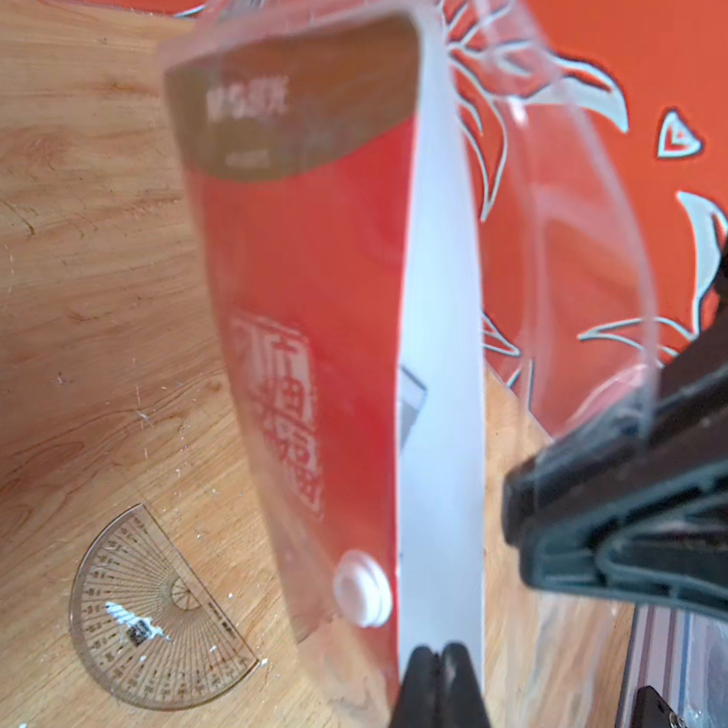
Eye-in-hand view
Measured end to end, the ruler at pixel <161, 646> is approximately 87 millimeters.
